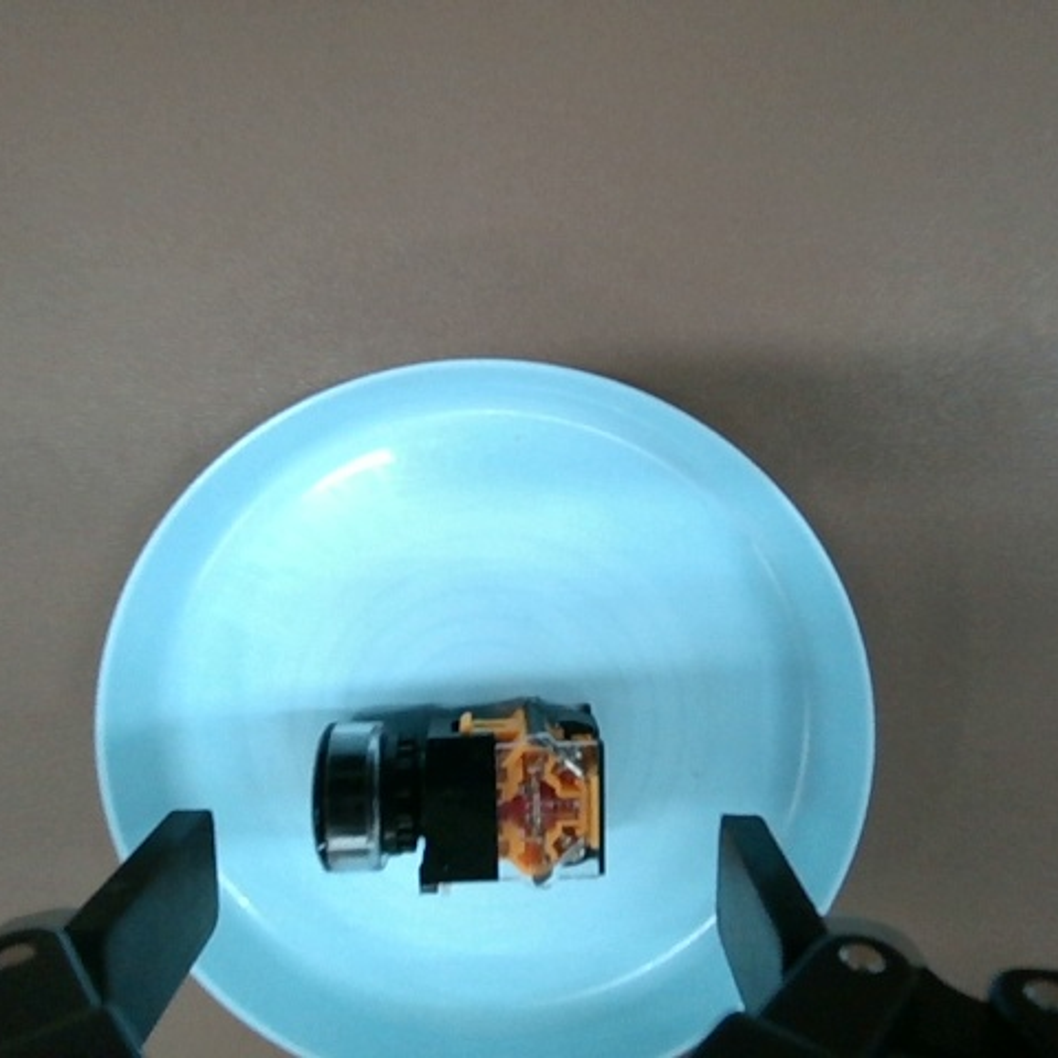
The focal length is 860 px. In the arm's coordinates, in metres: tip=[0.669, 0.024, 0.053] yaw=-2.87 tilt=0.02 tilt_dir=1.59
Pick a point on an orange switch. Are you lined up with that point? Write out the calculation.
Orange switch: at (459, 801)
Where the gripper would land: (474, 808)
Error right in the picture ~ -0.004 m
Error up in the picture ~ 0.002 m
Picture right, in the arm's axes = (cos(yaw), sin(yaw)) = (cos(-2.87), sin(-2.87)) = (-0.963, -0.268)
Picture up, in the arm's axes = (-sin(yaw), cos(yaw)) = (0.268, -0.963)
Move = error right * picture right + error up * picture up = -0.004 * (-0.963, -0.268) + 0.002 * (0.268, -0.963) = (0.004, -0.001) m
Target = tip + move = (0.669, 0.024) + (0.004, -0.001) = (0.673, 0.023) m
Length of the move = sqrt(0.004**2 + (-0.001)**2) = 0.004 m
Lined up (within 0.02 m)? 0.004 < 0.02, so yes
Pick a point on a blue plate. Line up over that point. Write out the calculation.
Blue plate: at (470, 532)
Where the gripper would land: (474, 808)
Error right in the picture ~ 0.000 m
Error up in the picture ~ 0.059 m
Picture right, in the arm's axes = (cos(yaw), sin(yaw)) = (cos(-2.87), sin(-2.87)) = (-0.963, -0.268)
Picture up, in the arm's axes = (-sin(yaw), cos(yaw)) = (0.268, -0.963)
Move = error right * picture right + error up * picture up = 0.000 * (-0.963, -0.268) + 0.059 * (0.268, -0.963) = (0.016, -0.057) m
Target = tip + move = (0.669, 0.024) + (0.016, -0.057) = (0.685, -0.033) m
Length of the move = sqrt(0.016**2 + (-0.057)**2) = 0.059 m
Lined up to begin with (within 0.02 m)? 0.059 >= 0.02, so no
